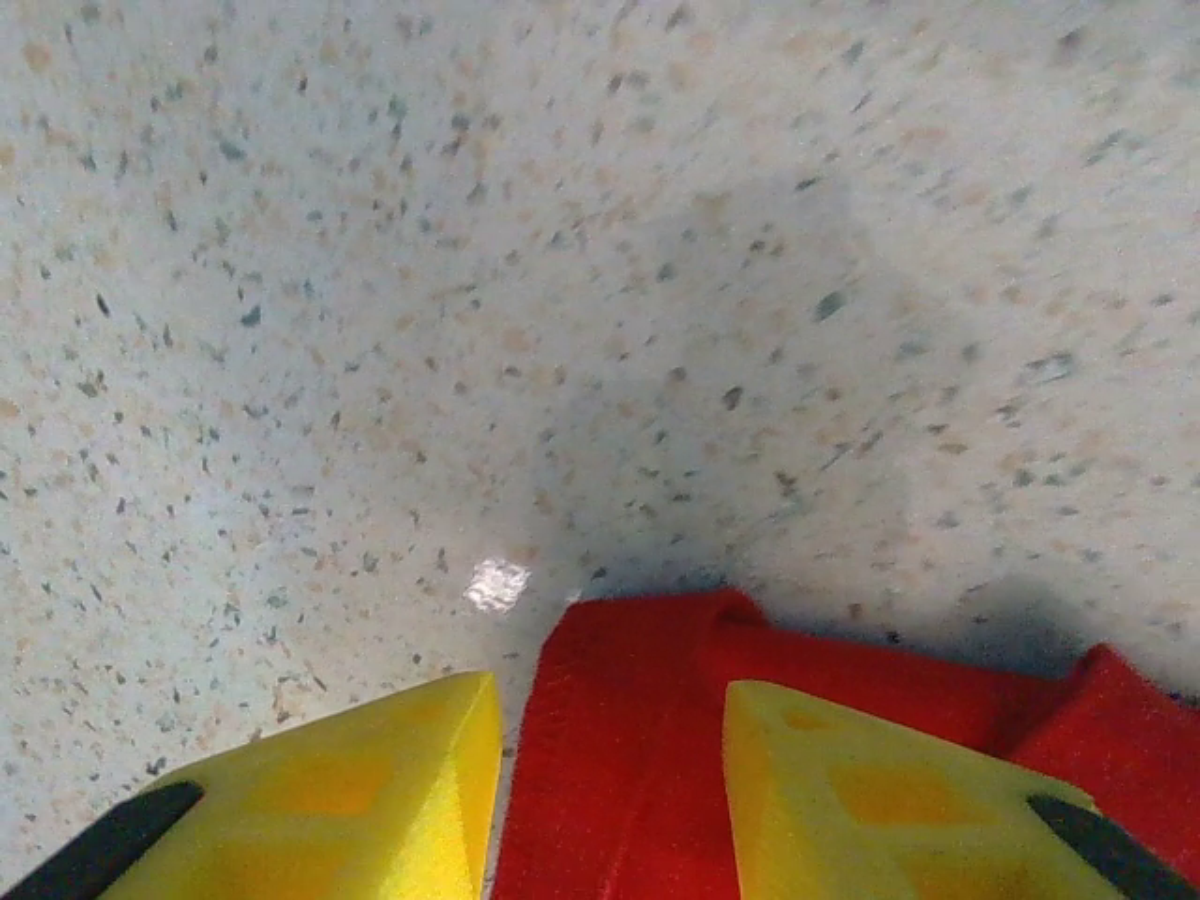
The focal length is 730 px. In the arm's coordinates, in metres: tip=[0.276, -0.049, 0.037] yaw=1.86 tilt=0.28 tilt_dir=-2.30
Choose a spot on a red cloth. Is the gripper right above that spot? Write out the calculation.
Red cloth: at (629, 657)
Spot straight below the gripper: (624, 663)
Error right in the picture ≈ 0.001 m
Error up in the picture ≈ 0.001 m
Picture right, in the arm's axes = (cos(yaw), sin(yaw)) = (cos(1.86), sin(1.86)) = (-0.285, 0.958)
Picture up, in the arm's axes = (-sin(yaw), cos(yaw)) = (-0.958, -0.285)
Move = error right × picture right + error up × picture up = 0.001 × (-0.285, 0.958) + 0.001 × (-0.958, -0.285) = (-0.001, 0.001) m
New position = tip + move = (0.276, -0.049) + (-0.001, 0.001) = (0.275, -0.048) m
Distance to move = √((-0.001)² + 0.001²) = 0.001 m
Lined up (within 0.02 m)? 0.001 < 0.02, so yes
